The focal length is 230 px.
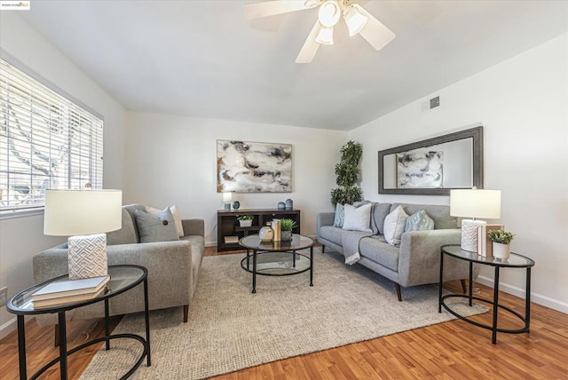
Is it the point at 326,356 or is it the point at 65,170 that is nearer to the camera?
the point at 326,356

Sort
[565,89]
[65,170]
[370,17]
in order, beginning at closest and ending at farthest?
[370,17], [565,89], [65,170]

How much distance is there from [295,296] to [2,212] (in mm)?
2404

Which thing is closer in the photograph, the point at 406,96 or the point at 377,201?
the point at 406,96

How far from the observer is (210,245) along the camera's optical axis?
169 inches

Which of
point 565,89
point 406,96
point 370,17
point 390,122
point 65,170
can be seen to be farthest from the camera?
point 390,122

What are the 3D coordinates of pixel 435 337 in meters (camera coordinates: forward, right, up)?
(1.68, 1.10, -1.08)

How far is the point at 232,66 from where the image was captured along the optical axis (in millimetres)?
2451

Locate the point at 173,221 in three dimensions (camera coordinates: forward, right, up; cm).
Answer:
(228, -109, -31)

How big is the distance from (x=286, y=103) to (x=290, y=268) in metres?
2.40

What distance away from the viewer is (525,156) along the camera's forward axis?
226cm

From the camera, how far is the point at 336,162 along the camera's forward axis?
16.7ft

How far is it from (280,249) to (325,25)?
192 cm

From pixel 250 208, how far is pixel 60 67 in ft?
10.3

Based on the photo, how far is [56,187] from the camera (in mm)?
2244

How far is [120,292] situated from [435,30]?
2.87 meters

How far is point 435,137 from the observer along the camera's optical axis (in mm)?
3135

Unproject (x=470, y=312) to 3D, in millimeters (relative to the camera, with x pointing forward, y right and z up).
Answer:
(1991, 1613, -1061)

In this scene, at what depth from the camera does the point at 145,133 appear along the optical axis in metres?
3.98

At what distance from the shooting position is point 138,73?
2619mm

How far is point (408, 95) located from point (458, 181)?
1.34 m

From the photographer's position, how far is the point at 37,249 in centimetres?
197

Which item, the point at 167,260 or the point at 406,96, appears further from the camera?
the point at 406,96
